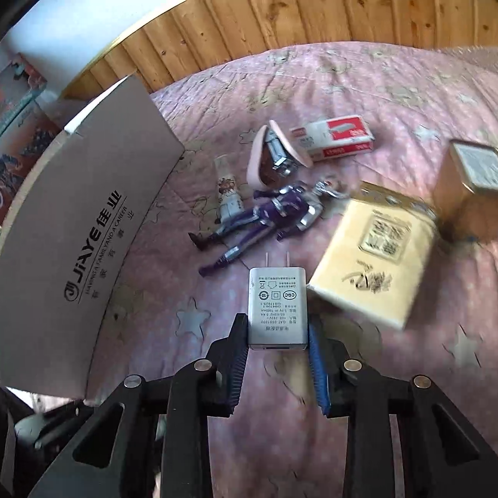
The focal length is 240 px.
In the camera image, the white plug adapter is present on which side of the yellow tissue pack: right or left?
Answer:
left
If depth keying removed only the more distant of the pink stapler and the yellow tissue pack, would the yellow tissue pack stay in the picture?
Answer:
yes
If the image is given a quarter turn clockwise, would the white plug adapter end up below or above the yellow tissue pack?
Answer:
above
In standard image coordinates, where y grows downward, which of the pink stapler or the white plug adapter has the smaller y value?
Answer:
the pink stapler
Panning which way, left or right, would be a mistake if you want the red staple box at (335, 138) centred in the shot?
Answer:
left
